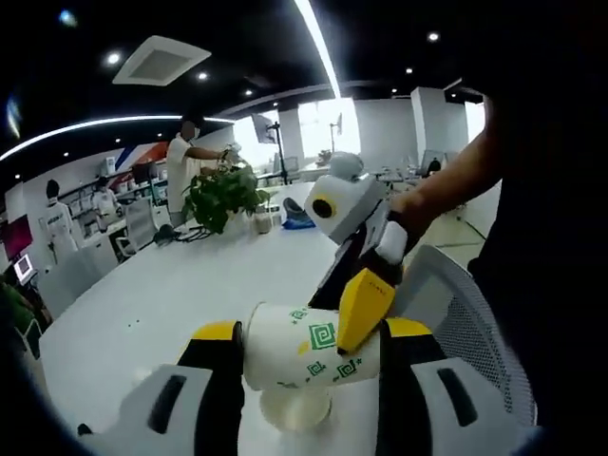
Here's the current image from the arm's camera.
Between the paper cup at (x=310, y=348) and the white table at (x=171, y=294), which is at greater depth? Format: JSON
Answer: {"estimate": "white table"}
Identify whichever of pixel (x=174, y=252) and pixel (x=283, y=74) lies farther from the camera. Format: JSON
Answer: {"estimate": "pixel (x=283, y=74)"}
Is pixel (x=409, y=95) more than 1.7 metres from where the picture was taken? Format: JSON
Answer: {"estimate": true}
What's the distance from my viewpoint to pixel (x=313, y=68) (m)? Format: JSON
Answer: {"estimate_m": 3.36}
